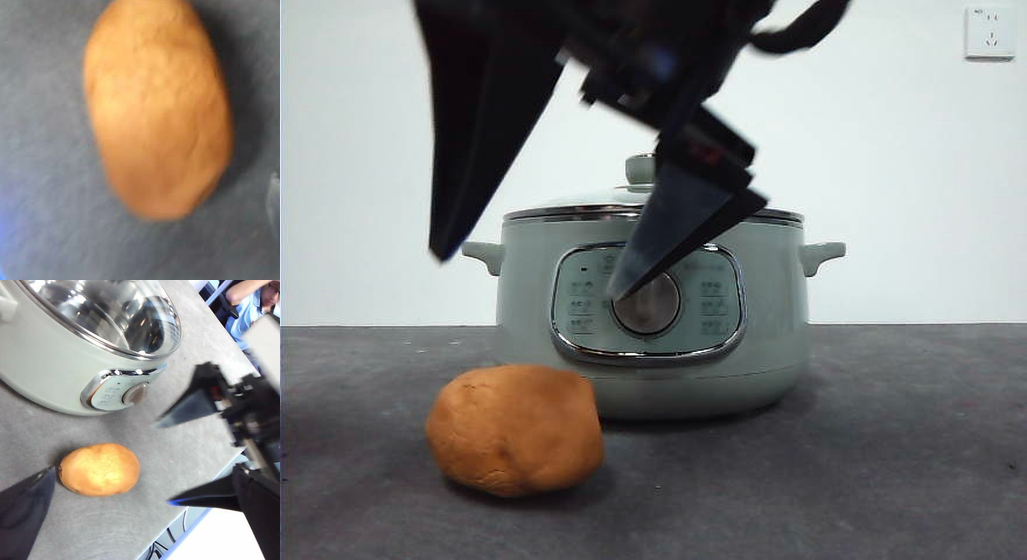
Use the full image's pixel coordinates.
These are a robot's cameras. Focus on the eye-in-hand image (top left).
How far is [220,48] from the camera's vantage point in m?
0.23

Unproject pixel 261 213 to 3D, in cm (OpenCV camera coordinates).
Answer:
(5.2, 3.1, 22.5)

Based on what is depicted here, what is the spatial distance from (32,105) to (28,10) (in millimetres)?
46

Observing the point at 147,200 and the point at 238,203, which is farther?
the point at 238,203

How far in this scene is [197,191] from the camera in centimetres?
19.2

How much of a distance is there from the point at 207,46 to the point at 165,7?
0.071 feet

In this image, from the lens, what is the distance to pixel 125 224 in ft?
0.75

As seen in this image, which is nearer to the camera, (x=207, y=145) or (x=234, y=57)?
(x=207, y=145)

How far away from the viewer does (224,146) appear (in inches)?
7.54

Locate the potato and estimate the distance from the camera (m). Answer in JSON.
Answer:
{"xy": [158, 100], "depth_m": 0.185}

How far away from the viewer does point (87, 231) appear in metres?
0.23

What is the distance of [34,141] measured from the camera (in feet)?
0.77

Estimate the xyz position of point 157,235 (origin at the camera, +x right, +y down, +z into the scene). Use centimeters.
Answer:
(0.8, 4.2, 22.8)

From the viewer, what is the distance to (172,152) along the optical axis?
187 millimetres

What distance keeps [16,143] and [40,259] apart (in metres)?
0.05

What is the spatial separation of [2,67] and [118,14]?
0.246ft

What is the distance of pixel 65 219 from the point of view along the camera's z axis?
9.13 inches

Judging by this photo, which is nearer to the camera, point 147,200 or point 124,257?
point 147,200
